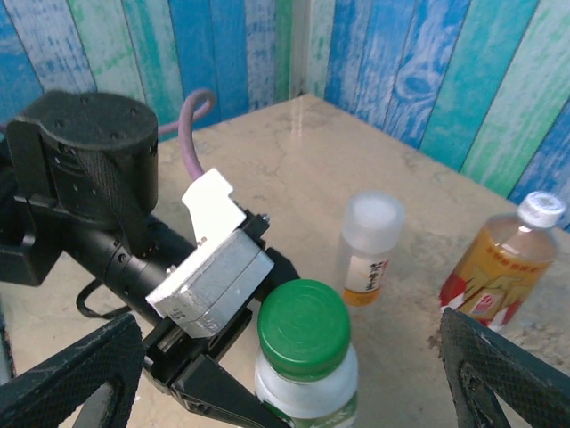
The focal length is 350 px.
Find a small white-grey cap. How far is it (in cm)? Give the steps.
Pixel: (541, 209)
Edges: (530, 226), (551, 194)
Span in the image = sqrt((551 - 530)**2 + (226 - 194)**2) = 38 px
True span ~ 3.5 cm
Depth = focal length * true span / span in the image = 350 * 3.5 / 38 = 32.2 cm
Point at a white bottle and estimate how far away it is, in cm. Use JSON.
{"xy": [307, 397], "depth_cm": 16.3}
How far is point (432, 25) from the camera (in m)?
0.598
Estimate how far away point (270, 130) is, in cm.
74.0
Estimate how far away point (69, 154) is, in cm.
16.8
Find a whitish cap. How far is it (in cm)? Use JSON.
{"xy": [374, 214], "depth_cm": 33.4}
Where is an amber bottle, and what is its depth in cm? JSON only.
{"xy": [497, 267], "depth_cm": 33.0}
